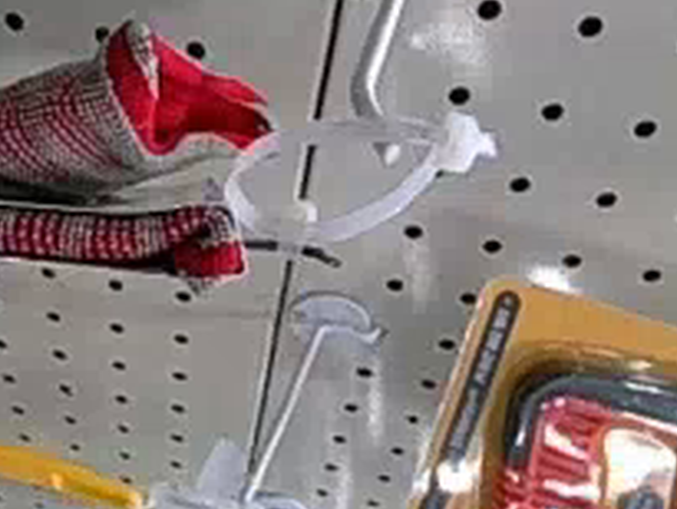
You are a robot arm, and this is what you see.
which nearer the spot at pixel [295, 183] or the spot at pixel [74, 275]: the spot at pixel [295, 183]
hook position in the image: [384, 11]
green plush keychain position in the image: green plush keychain not found
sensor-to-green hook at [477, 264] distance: no green hook visible
